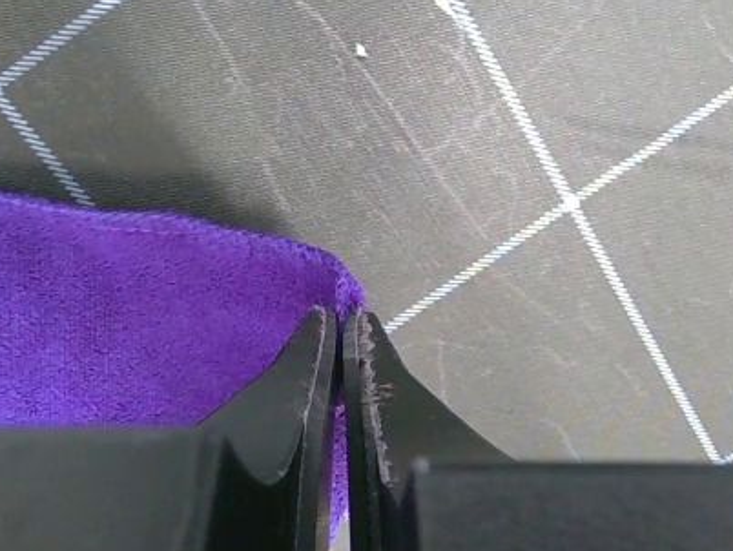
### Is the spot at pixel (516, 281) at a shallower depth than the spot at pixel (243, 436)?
no

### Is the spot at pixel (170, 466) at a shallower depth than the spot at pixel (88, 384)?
yes

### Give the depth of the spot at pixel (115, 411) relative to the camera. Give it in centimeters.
18.8 cm

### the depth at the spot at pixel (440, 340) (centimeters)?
20.5 cm

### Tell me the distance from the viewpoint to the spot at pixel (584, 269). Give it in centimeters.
20.5 cm

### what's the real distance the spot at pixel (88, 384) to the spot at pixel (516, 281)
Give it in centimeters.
11.9 cm

